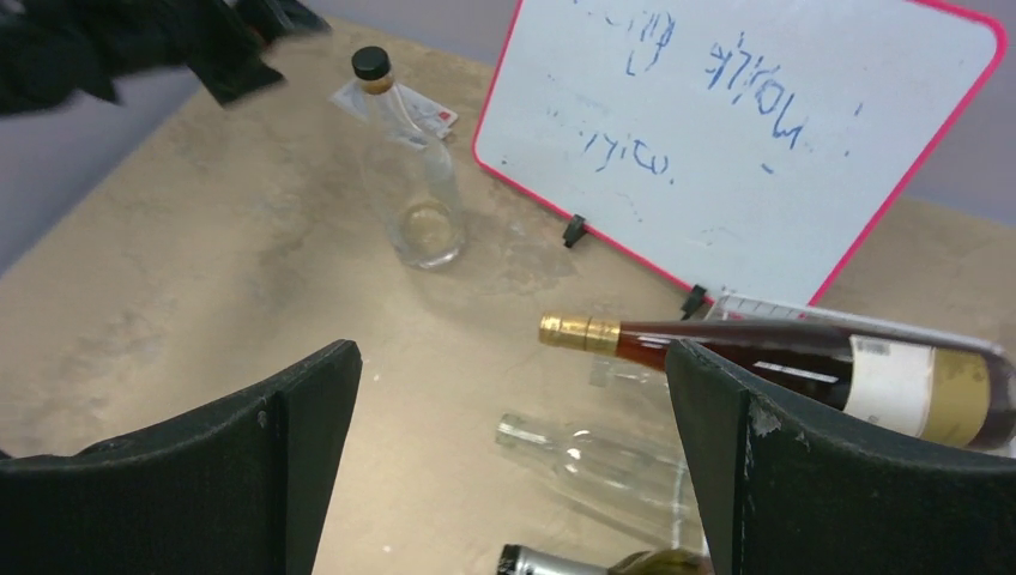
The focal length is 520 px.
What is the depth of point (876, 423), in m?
0.347
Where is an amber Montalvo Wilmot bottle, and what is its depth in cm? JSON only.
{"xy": [925, 386], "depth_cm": 33.8}
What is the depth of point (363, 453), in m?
0.513
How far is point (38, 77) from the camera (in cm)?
35.2
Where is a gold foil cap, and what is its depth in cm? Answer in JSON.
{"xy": [576, 332], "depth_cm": 40.7}
